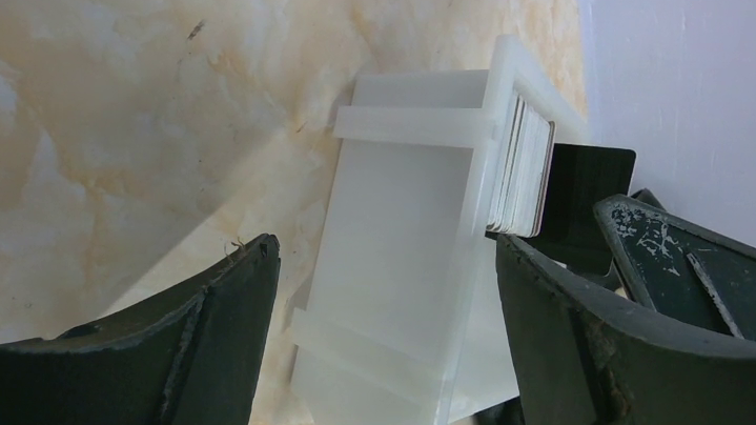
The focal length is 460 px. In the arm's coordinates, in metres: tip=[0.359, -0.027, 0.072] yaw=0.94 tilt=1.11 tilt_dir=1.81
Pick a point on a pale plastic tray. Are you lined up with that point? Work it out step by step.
Pale plastic tray: at (405, 359)
Spot straight below the gripper: (272, 223)
Error right in the picture: about 0.006 m
Error up in the picture: about -0.040 m
Picture right, in the arm's axes = (cos(yaw), sin(yaw)) = (cos(0.94), sin(0.94)) = (0.590, 0.808)
Picture up, in the arm's axes = (-sin(yaw), cos(yaw)) = (-0.808, 0.590)
Move = error right * picture right + error up * picture up = 0.006 * (0.590, 0.808) + (-0.040) * (-0.808, 0.590) = (0.036, -0.019) m
Goal = tip + move = (0.359, -0.027) + (0.036, -0.019) = (0.395, -0.046) m
Length of the move = sqrt(0.036^2 + (-0.019)^2) = 0.041 m
Lined up (within 0.02 m)? 0.041 >= 0.02, so no
